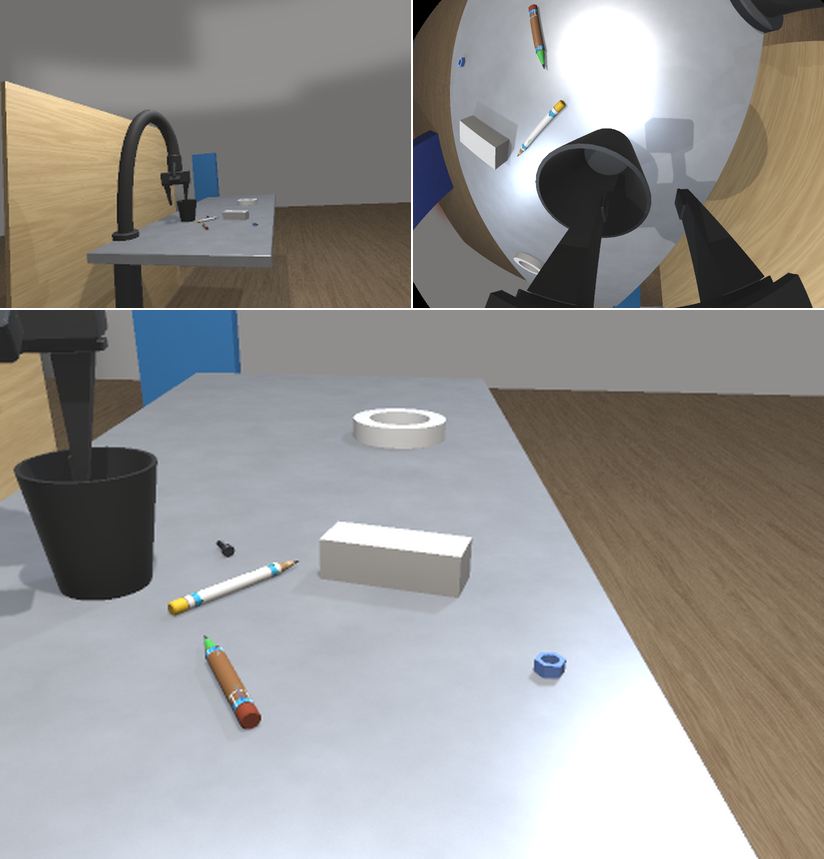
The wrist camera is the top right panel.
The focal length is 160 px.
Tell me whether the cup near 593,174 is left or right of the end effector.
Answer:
Left.
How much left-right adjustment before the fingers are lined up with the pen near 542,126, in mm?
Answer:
Left: 114 millimetres.
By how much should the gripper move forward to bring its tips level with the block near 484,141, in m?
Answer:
0.045 metres.
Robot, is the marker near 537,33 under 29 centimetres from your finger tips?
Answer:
Yes.
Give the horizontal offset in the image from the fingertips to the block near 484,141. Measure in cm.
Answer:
Left: 21.3 centimetres.
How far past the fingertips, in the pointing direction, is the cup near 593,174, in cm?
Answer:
6.1 centimetres.
